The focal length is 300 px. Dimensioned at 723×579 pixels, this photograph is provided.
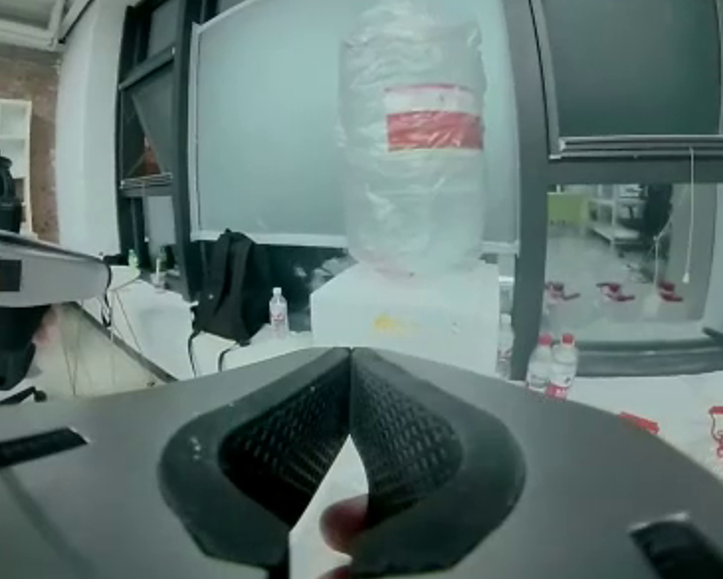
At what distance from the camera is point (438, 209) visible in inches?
16.41

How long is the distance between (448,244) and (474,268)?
4.69 inches

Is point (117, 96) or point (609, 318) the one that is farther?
point (117, 96)

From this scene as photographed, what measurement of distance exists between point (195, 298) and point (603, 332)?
6.387ft

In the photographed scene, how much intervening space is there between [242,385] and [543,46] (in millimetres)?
1052

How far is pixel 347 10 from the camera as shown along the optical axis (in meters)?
0.84

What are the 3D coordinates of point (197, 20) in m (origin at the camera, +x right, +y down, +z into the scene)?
(-1.004, -1.516, 1.154)

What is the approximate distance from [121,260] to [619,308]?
9.211 feet

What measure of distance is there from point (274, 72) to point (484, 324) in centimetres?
132.5

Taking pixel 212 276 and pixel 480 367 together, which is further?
pixel 212 276

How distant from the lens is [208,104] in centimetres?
129.5

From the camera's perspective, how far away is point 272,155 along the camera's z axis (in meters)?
1.21

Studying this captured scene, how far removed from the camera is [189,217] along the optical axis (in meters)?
1.53

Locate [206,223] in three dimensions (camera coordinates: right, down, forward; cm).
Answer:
(-87.0, -33.7, 153.9)

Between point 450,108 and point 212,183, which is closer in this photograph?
point 450,108

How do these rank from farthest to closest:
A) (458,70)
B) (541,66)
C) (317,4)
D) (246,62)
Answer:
(246,62) > (317,4) > (541,66) > (458,70)

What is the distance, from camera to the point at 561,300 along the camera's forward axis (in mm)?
946

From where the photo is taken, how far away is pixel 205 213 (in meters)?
1.53

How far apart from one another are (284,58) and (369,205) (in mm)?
1097

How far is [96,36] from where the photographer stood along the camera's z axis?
1.25m

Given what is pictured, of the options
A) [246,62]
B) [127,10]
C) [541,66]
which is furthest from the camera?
[127,10]

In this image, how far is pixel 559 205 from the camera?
2.760 feet

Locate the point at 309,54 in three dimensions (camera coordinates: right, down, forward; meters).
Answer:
(-0.217, -0.952, 0.970)
